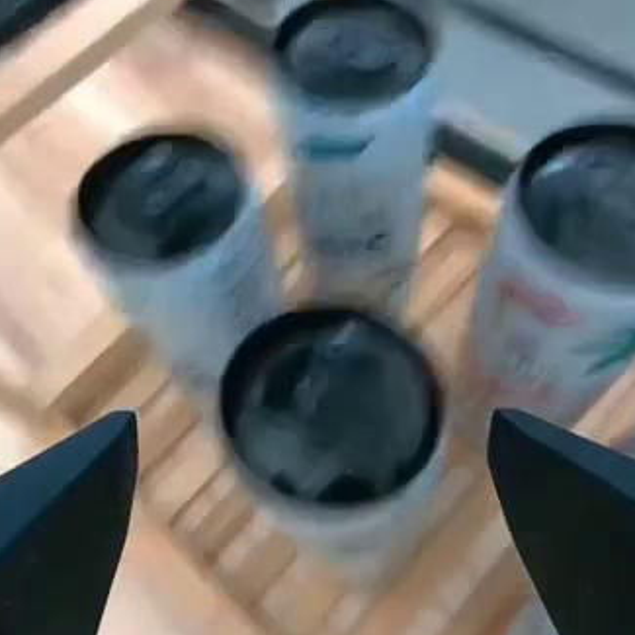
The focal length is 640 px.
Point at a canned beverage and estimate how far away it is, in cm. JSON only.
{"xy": [354, 45], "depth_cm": 20.9}
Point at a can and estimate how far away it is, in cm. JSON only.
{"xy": [620, 223], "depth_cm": 16.7}
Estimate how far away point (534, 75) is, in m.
1.416
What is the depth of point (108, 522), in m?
0.091
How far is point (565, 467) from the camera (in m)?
0.084
